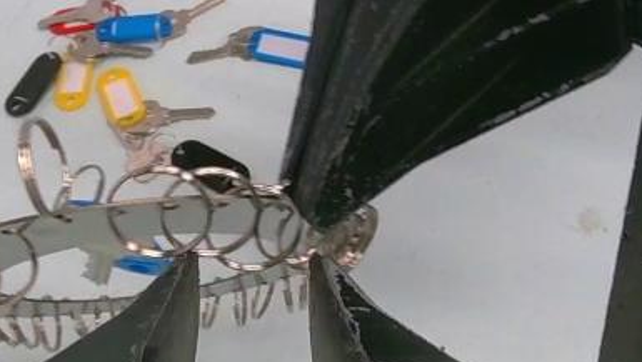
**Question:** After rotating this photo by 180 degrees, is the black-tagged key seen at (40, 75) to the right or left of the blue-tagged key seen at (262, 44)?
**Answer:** Right

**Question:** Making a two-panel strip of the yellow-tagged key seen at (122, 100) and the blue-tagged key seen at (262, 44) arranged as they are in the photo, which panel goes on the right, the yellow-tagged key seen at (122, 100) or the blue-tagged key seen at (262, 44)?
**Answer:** The blue-tagged key

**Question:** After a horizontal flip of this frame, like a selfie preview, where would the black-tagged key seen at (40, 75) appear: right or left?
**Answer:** Right

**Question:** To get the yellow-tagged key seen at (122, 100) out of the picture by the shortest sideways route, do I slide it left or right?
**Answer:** Left

